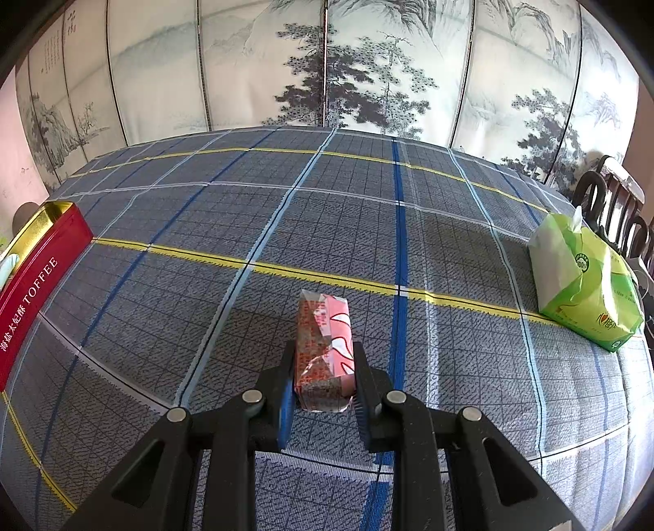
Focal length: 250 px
How far into the scene is the pink-and-orange wrapped bar at x=325, y=343, counting from the camera? A rough figure will do.
~4 inches

How do the point at x=326, y=270 and the point at x=319, y=100 compare, which is closer to the camera?
the point at x=326, y=270

How far does the point at x=227, y=261 lie from the point of view of this shot? A rough figure will do.
~7 inches

whether the point at x=164, y=186 is farther from the viewer than the point at x=205, y=402
Write 1 for yes and 0 for no.
1

what's the real distance the point at x=164, y=186 to the pink-and-orange wrapped bar at x=325, y=343
A rough figure will do.
~12 inches

If I'm looking through this camera, how far away is the point at x=314, y=447? A rough figure will do.
~4 inches

Please verify whether the lens is less than 12 inches from the point at x=231, y=367. Write 1 for yes and 0 for no.
1

